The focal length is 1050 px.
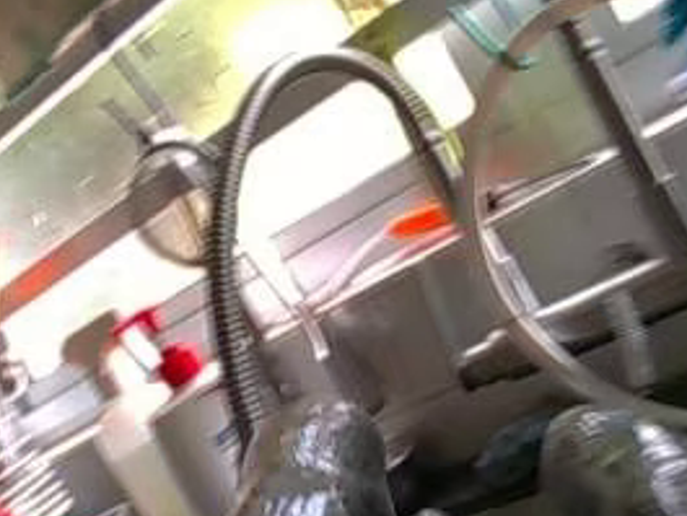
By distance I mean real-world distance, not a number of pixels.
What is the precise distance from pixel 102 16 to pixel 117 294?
0.196m

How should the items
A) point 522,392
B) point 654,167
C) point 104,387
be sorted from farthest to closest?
point 104,387, point 522,392, point 654,167

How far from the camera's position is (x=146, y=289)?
0.745m

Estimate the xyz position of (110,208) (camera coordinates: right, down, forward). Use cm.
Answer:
(-16.7, -3.4, 75.2)

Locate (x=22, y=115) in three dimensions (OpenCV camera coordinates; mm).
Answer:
(-233, -102, 771)

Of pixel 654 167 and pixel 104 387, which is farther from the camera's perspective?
pixel 104 387

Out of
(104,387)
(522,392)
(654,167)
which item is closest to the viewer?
(654,167)

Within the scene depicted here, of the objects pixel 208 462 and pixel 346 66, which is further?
pixel 208 462

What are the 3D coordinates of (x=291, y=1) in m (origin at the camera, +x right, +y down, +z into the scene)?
(-0.032, -0.157, 0.658)

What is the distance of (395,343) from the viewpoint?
2.076 ft

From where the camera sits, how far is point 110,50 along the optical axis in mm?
714

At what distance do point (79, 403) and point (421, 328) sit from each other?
0.316 meters

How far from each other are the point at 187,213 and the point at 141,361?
10.4cm

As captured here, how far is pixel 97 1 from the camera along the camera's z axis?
0.699m

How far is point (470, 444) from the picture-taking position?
0.622 m

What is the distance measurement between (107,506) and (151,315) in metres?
0.170

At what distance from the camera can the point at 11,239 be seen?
82.9 centimetres

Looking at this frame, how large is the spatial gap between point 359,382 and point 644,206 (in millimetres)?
231

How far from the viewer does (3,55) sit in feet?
2.451

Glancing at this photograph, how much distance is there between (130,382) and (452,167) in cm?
28.0

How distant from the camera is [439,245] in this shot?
2.010 feet

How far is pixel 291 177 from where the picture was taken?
75.0 centimetres
